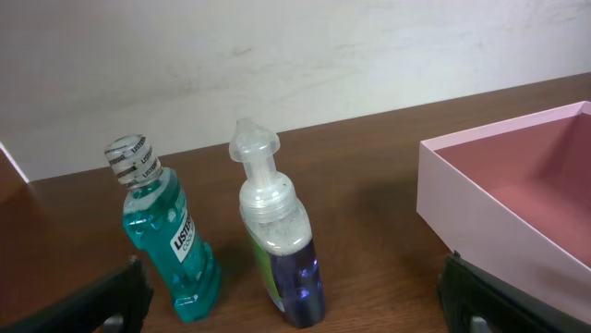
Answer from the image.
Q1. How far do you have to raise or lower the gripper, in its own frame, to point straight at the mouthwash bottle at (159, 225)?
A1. 0.069 m down

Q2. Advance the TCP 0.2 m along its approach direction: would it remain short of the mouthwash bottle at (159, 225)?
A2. no

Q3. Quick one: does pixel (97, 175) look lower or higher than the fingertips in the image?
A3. higher

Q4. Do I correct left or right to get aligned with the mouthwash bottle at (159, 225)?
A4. left

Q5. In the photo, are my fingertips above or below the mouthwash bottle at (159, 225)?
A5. below

